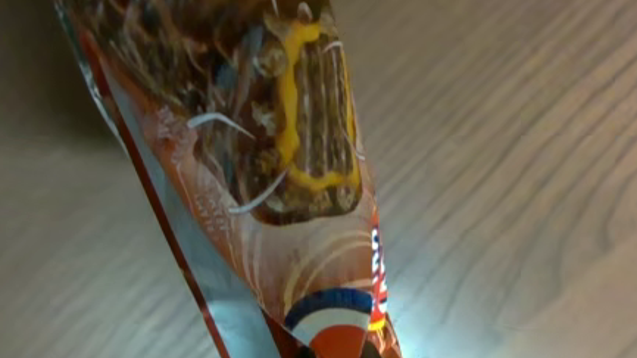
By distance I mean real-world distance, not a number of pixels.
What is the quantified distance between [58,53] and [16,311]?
71 millimetres

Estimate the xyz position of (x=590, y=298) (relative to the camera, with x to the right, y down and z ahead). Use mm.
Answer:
(107, 47, 181)

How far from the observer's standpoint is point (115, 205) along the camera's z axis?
0.423 feet

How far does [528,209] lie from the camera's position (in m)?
0.163

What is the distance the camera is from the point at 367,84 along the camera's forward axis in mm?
136

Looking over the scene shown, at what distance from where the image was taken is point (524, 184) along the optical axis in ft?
0.524

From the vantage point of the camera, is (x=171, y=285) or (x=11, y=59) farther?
(x=171, y=285)

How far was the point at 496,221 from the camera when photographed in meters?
0.161

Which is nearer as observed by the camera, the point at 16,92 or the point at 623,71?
the point at 16,92

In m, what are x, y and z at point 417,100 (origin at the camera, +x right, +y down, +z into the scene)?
(0.029, -0.023, 0.142)

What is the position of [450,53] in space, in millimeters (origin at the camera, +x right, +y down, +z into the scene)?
(39, -36, 140)

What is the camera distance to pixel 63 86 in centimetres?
11.9

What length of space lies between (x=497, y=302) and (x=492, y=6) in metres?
0.101

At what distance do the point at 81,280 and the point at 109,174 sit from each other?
0.104 feet

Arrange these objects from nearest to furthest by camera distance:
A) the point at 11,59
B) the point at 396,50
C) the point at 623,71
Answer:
1. the point at 11,59
2. the point at 396,50
3. the point at 623,71

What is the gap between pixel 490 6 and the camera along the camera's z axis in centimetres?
13.9

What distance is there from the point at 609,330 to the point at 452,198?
102 millimetres

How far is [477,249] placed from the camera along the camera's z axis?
162mm

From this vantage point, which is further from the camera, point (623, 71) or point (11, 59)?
point (623, 71)

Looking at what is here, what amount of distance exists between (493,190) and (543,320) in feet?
0.204

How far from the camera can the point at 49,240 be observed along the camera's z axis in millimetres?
127

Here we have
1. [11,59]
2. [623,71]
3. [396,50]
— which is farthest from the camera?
[623,71]
